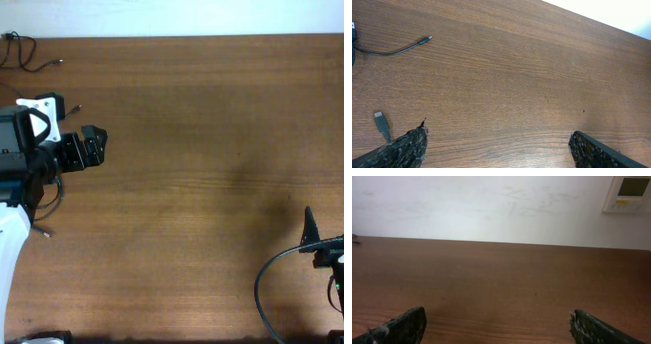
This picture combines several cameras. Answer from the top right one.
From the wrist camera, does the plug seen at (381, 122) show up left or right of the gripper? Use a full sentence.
With the gripper as reference, the plug seen at (381, 122) sits to the left.
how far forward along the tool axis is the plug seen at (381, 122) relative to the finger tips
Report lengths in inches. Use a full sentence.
In the gripper's forward direction, the gap from the tips to the plug seen at (381, 122) measures 4.0 in.
